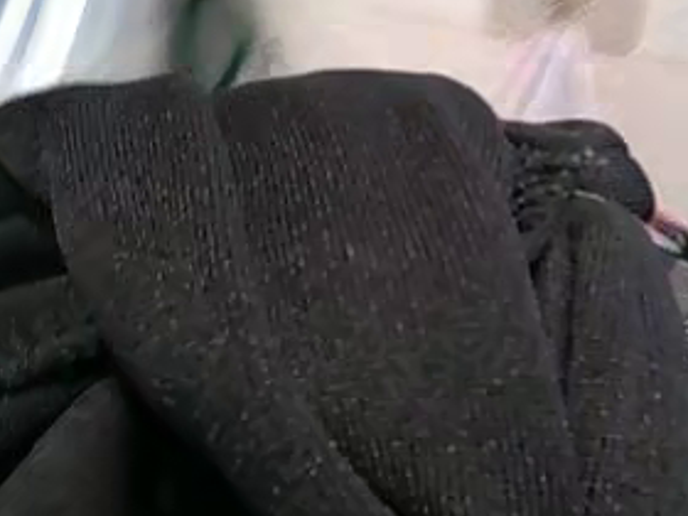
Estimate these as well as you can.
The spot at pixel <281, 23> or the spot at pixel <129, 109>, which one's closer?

The spot at pixel <129, 109>

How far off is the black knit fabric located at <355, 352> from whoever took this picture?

0.065 meters

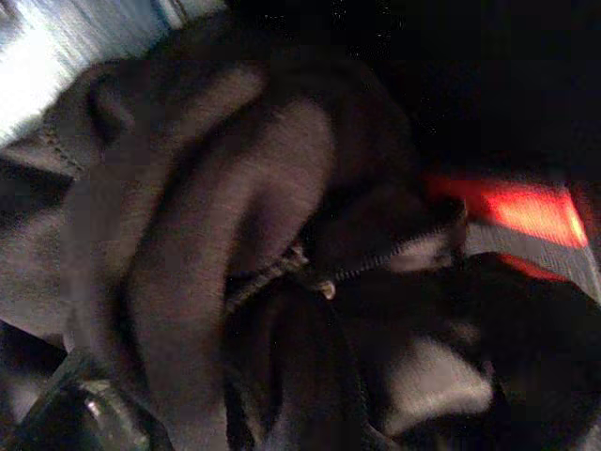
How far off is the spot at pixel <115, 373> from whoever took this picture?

0.061 meters

